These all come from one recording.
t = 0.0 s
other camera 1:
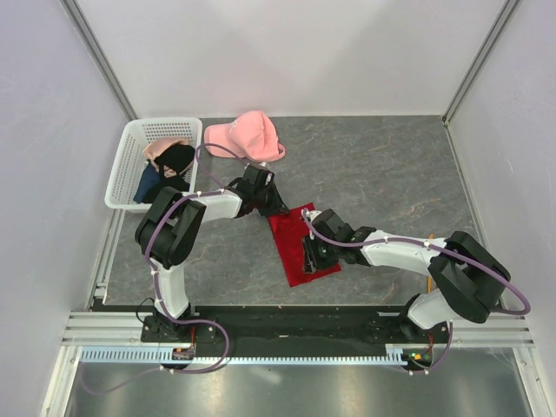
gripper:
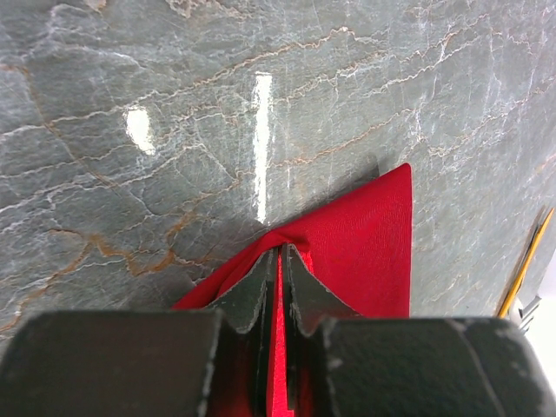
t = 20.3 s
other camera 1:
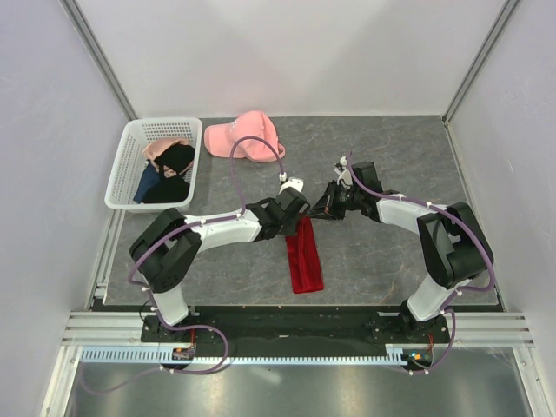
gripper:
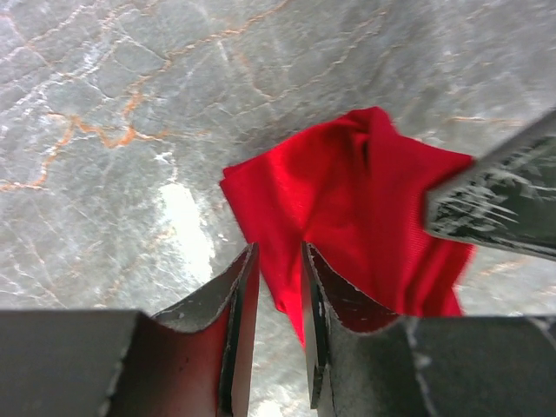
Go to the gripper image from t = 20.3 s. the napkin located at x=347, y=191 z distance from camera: 17cm
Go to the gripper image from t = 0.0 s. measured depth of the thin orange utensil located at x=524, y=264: 44cm
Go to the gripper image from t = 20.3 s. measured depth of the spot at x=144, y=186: 17cm
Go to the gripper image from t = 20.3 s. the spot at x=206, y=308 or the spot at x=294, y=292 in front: the spot at x=206, y=308
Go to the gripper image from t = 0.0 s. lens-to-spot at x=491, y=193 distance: 29cm
